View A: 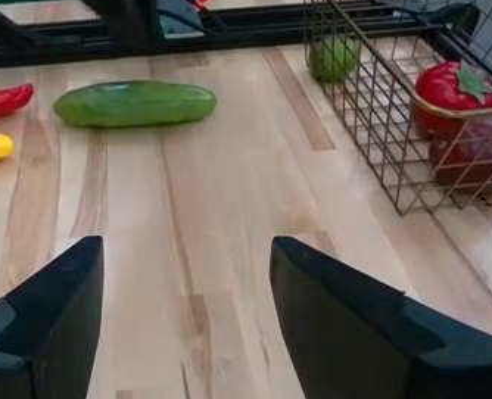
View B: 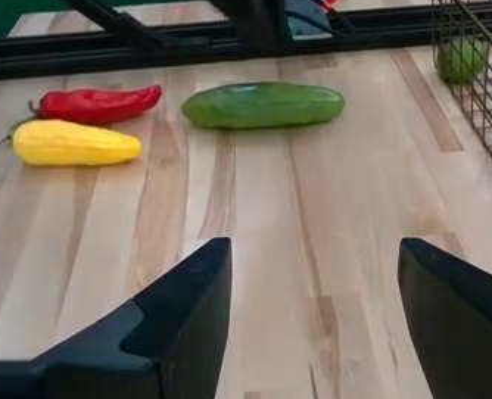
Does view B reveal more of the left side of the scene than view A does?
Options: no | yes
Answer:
yes
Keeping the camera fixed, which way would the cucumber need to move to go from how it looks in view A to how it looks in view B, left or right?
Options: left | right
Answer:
right
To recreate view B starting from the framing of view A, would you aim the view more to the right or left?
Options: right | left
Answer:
left
